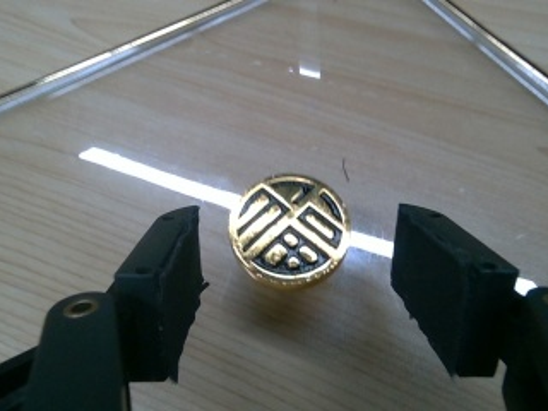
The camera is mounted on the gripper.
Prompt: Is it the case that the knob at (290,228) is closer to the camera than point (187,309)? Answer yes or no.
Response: No

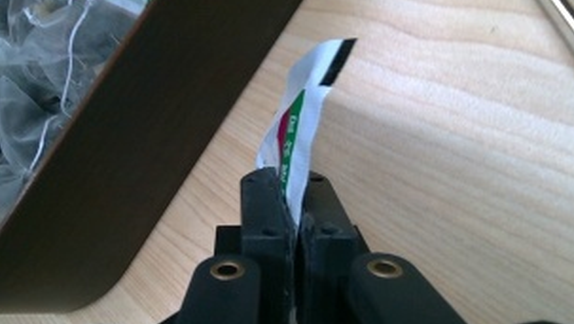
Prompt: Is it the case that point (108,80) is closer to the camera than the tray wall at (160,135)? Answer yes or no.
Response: Yes

